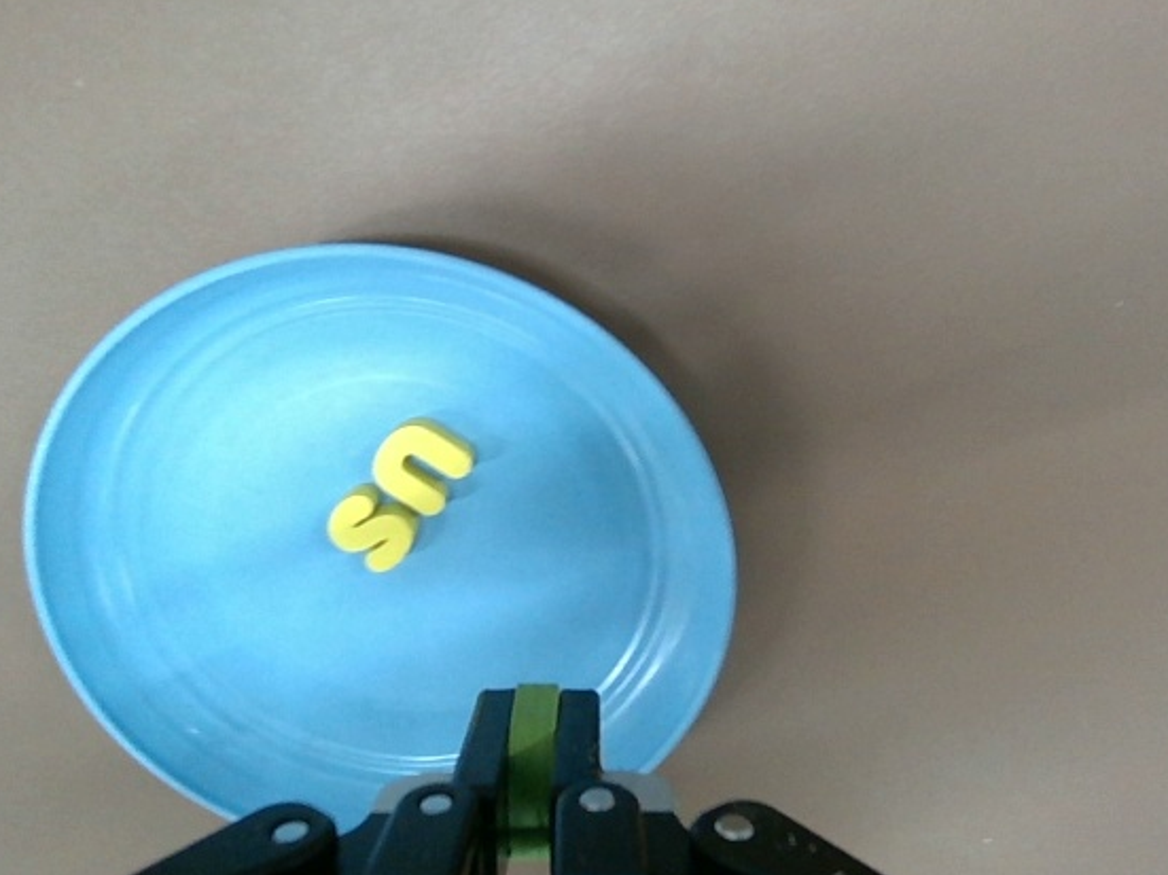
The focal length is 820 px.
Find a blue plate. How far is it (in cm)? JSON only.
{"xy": [268, 670], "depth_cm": 25.8}
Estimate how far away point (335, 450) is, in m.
0.23
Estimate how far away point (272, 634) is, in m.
0.25
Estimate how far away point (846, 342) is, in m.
0.23
